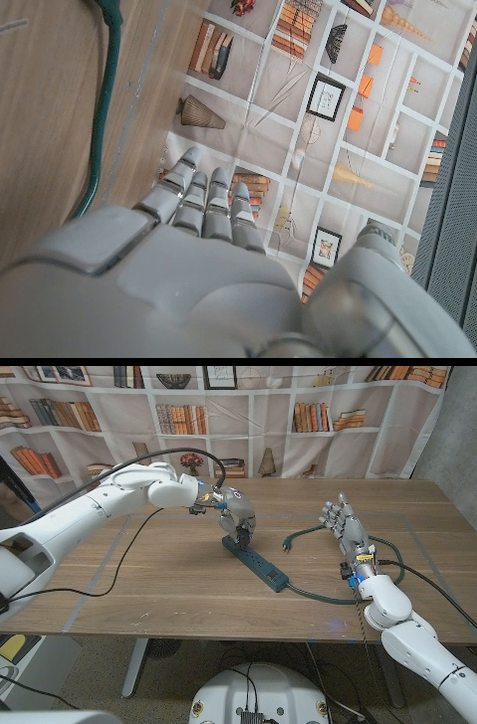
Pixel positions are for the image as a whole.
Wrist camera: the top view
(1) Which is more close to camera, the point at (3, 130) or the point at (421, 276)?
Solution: The point at (3, 130), it seems.
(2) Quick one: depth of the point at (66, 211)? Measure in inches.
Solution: Close to 9.1 inches.
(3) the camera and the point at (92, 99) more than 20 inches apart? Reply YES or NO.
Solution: NO
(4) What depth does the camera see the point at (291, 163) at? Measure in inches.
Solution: 25.6 inches or so.
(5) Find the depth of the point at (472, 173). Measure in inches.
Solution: That's 47.7 inches.
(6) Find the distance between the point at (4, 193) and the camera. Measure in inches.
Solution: I'd estimate 6.1 inches.
